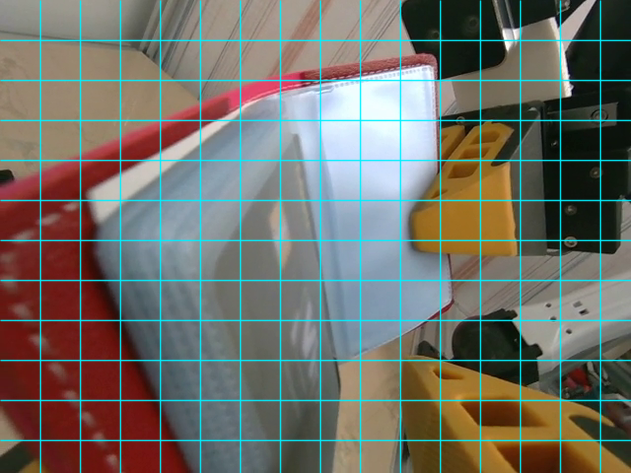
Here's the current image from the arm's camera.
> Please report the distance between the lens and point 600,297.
Approximately 410 mm.
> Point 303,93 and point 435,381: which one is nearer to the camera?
Point 435,381.
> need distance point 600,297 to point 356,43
Approximately 537 mm.
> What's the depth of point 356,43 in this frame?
Approximately 675 mm.
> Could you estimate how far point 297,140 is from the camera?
Approximately 105 mm.
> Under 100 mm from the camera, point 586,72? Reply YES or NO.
NO.
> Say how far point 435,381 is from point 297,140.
Approximately 68 mm.
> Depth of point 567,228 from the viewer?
Approximately 168 mm.
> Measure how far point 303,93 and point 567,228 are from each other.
Approximately 136 mm.
